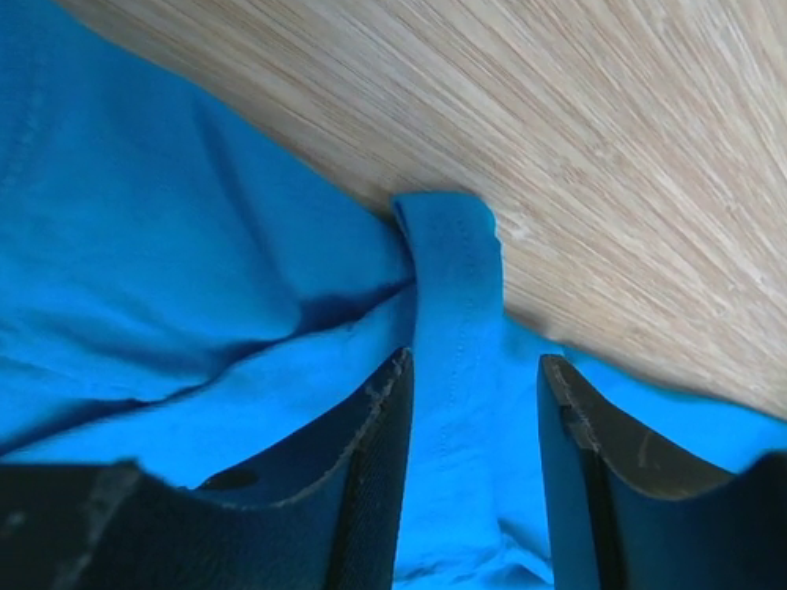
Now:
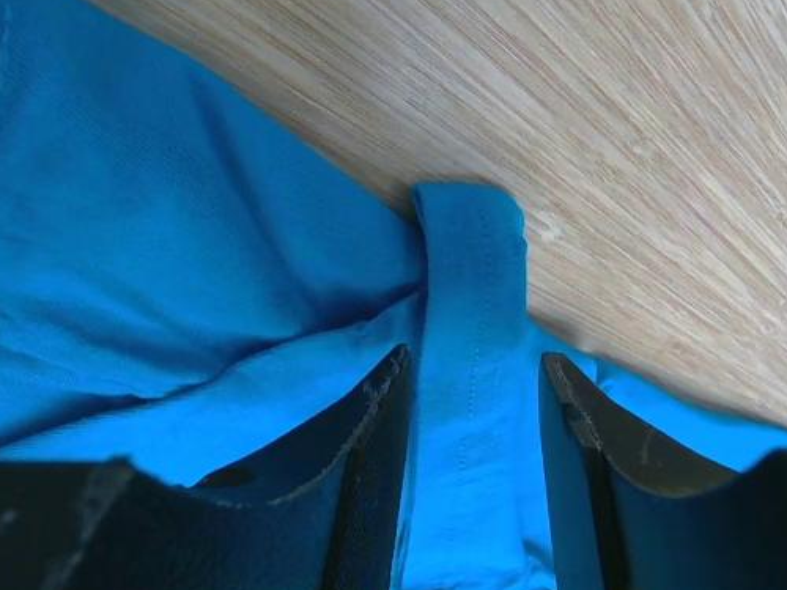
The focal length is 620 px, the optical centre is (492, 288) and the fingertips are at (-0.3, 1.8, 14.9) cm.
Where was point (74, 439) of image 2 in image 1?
[79, 442]
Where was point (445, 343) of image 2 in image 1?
[432, 341]
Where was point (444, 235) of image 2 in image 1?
[427, 240]
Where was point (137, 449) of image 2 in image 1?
[141, 450]
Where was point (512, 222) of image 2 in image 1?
[486, 225]
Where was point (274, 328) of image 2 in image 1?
[267, 330]
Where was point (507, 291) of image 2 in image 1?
[486, 291]
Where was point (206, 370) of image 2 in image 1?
[204, 373]
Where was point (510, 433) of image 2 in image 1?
[487, 420]
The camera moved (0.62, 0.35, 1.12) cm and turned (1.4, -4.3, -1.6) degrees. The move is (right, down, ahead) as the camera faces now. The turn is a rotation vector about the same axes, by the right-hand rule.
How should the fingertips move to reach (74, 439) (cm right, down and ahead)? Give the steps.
Same point in image 1: (79, 442)
Lens distortion: small
Corrected for the turn = (79, 442) rotated by (-1.4, 4.3, 1.6) degrees = (137, 440)
Parallax in x = 137 - 74 = 63 px
Pixels from centre = 137 - 492 = -355 px
Depth = (focal length · move right - pixels from centre · move ahead) / parallax = (620 · 0.62 - (-355) · 1.12) / 63 = (384.4 - (-397.6)) / 63 = 782 / 63 = 12.4 cm
Right of the camera ≈ -8.5 cm
Down from the camera ≈ 3.1 cm
From the fingertips = (right, down, depth) - fingertips = (-8.5, 3.1, 12.4) - (-0.3, 1.8, 14.9) = (-8.2, 1.3, -2.5) cm
Is that point where the fingertips would close? no
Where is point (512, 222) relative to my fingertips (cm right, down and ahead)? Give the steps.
Same point in image 1: (486, 225)
Lens distortion: small
Corrected for the turn = (486, 225) rotated by (-1.4, 4.3, 1.6) degrees = (534, 241)
Parallax in x = 534 - 512 = 22 px
Pixels from centre = 534 - 492 = 42 px
Depth = (focal length · move right - pixels from centre · move ahead) / parallax = (620 · 0.62 - 42 · 1.12) / 22 = (384.4 - 47.04) / 22 = 337.36 / 22 = 15.3 cm
Right of the camera = (x - centre x) · depth / focal length = (512 - 492) · 15.3 / 620 = 0.5 cm
Down from the camera = (y - centre y) · depth / focal length = (222 - 288) · 15.3 / 620 = -1.6 cm
From the fingertips = (right, down, depth) - fingertips = (0.5, -1.6, 15.3) - (-0.3, 1.8, 14.9) = (0.8, -3.4, 0.4) cm
Is that point where the fingertips would close? no
